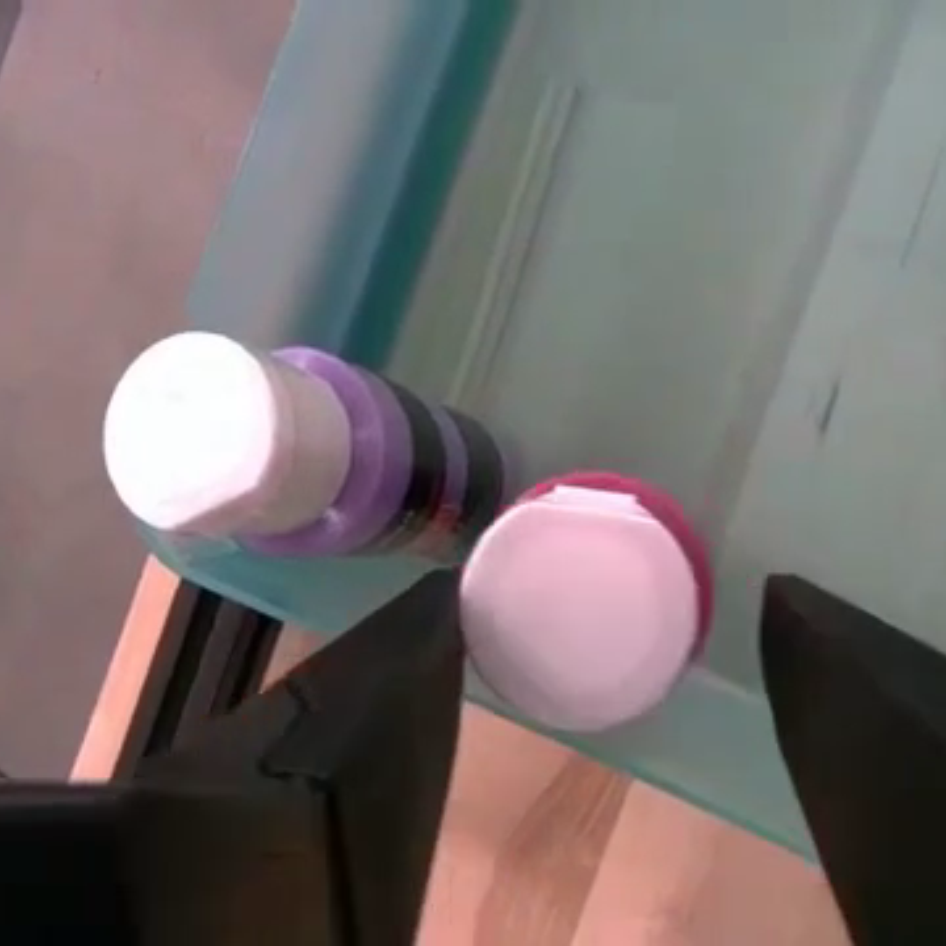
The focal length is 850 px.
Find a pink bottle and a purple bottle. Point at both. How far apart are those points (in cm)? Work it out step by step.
Pink bottle: at (587, 597), depth ~ 8.9 cm
Purple bottle: at (261, 458), depth ~ 10.6 cm
Gap in the image plane ~ 4.2 cm
Depth gap = 10.6 - 8.9 = 1.7 cm
Straight-line distance = sqrt(gap in the image plane**2 + depth gap**2) = sqrt(4.2**2 + 1.7**2) = 4.5 cm
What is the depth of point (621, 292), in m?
0.196
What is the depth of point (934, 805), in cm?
6.8
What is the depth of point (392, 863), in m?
0.075
